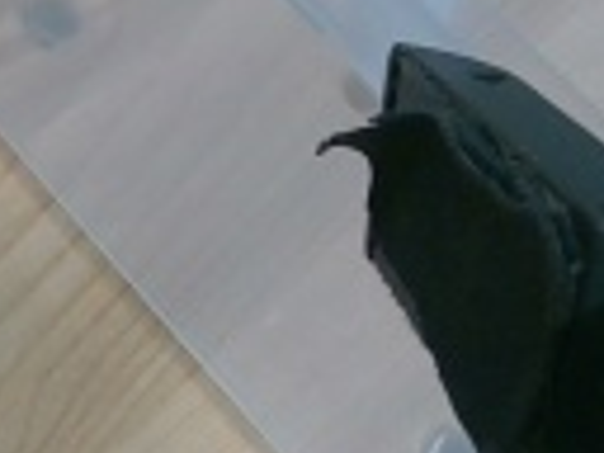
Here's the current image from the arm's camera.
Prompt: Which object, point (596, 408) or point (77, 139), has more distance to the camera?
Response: Point (77, 139) is further away.

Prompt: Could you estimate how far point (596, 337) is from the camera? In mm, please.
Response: Somewhere near 85 millimetres.

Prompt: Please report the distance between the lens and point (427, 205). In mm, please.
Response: It's 102 millimetres away.

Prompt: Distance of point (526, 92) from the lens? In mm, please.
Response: The depth is 99 millimetres.

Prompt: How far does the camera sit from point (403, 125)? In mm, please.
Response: Looks like 104 millimetres.

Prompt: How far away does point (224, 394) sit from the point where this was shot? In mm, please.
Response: About 198 millimetres from the camera.

